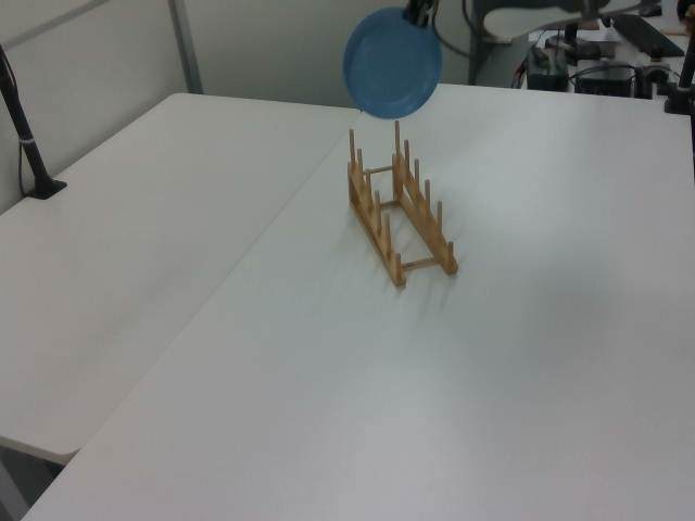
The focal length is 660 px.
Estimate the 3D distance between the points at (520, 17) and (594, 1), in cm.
9.8
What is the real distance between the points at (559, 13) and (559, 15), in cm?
0.5
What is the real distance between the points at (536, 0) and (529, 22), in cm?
3.6
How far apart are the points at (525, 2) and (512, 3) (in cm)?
1.8
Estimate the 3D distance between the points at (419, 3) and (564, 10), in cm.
29.6
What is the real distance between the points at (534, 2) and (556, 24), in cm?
5.3
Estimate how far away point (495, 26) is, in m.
0.952
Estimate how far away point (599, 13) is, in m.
0.899
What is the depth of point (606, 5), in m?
0.881
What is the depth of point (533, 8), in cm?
91.2
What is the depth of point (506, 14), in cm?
92.8
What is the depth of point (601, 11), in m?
0.894
